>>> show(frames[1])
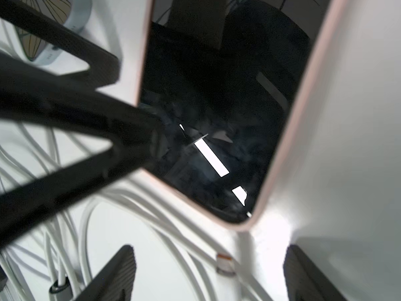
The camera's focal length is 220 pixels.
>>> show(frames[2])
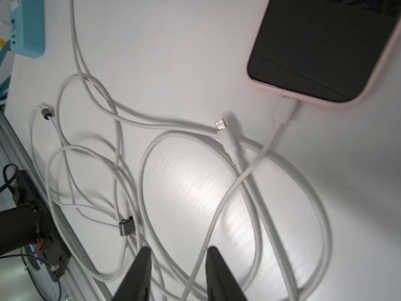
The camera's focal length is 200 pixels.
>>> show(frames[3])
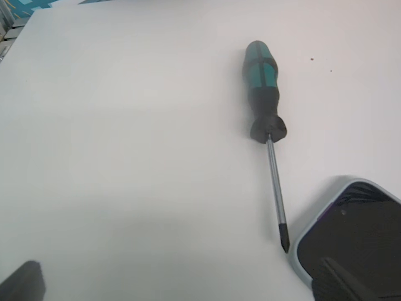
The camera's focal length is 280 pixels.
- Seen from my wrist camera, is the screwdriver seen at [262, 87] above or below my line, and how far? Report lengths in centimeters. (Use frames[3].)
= 0.4 up
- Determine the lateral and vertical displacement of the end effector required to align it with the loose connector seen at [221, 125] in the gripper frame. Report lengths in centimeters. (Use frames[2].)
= 3.4 right; 2.6 up
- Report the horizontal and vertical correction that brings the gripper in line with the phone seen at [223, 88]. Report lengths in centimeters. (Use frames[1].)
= 0.5 right; 5.9 up
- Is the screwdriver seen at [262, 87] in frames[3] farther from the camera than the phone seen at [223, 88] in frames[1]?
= yes
